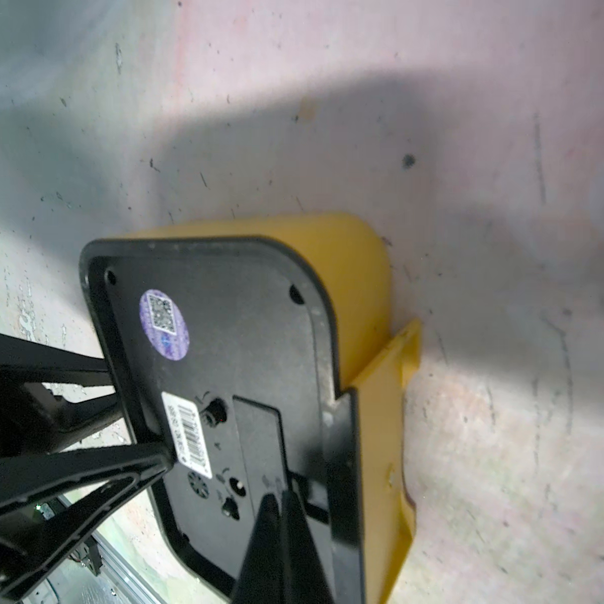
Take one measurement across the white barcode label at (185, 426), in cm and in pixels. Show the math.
Real size: about 2.7 cm
Edges: (178, 396), (196, 471)
Size in the image = sqrt((196 - 178)^2 + (471 - 396)^2) = 77 px
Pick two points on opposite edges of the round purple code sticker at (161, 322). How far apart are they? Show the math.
Real size: about 2.2 cm
Edges: (146, 291), (180, 359)
Size in the image = sqrt((180 - 146)^2 + (359 - 291)^2) = 76 px
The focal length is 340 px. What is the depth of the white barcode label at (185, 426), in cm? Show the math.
Distance = focal length * real size / size in the image = 340 * 2.7 / 77 = 11.9 cm
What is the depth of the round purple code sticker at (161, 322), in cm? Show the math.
Distance = focal length * real size / size in the image = 340 * 2.2 / 76 = 9.8 cm
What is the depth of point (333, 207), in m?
0.10
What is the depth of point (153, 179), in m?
0.14
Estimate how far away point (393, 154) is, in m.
0.09
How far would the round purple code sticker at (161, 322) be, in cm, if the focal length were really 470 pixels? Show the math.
Distance = focal length * real size / size in the image = 470 * 2.2 / 76 = 13.6 cm
